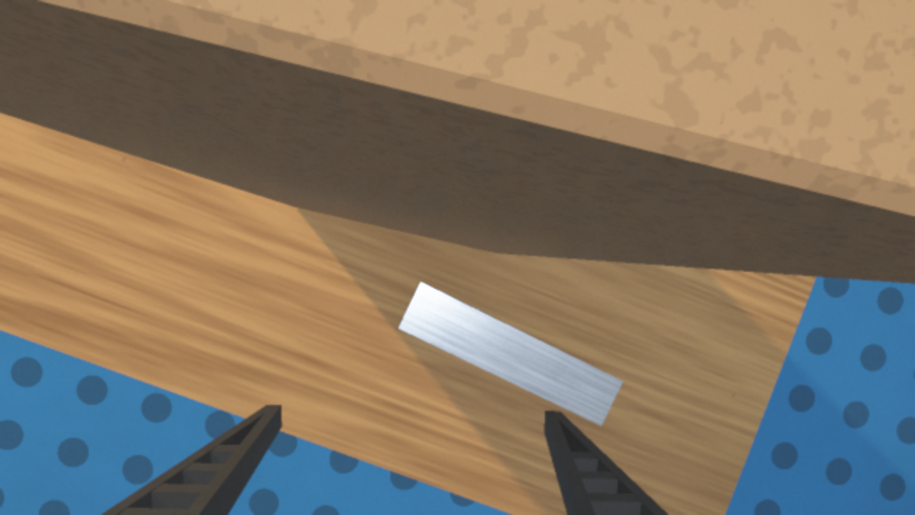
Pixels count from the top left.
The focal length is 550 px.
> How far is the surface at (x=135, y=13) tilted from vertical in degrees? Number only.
45
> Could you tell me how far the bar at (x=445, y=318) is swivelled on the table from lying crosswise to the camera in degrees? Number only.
26
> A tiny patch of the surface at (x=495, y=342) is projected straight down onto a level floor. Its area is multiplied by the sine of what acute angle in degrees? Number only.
90
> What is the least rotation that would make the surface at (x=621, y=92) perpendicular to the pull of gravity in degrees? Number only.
0
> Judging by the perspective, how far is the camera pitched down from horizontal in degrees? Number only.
86
